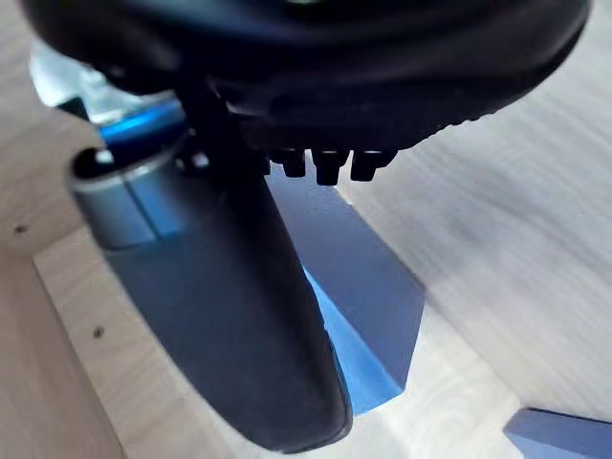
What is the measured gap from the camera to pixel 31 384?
0.898 ft

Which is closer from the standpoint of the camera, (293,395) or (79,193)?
(79,193)

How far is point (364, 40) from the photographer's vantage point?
1.64 inches

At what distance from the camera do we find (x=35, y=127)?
0.26 meters

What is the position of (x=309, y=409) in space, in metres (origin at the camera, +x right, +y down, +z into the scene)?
(-0.001, 0.044, 0.072)

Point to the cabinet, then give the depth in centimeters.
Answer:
[498, 192], 20.1 centimeters

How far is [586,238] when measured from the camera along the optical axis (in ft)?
0.56

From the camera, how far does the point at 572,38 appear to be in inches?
2.05

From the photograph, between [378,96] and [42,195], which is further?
[42,195]

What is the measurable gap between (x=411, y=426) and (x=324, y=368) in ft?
0.99

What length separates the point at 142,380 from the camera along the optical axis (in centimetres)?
34.8

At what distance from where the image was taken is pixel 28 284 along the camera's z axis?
35.0cm

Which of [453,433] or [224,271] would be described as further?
[453,433]

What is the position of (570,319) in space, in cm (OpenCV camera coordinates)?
(19.6, 6.7, 21.8)

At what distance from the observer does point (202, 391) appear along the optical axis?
0.07m

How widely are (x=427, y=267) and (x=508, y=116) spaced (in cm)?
18.5

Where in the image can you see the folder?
(369, 288)

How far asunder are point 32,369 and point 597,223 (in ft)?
1.58

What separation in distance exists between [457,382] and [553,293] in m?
0.15
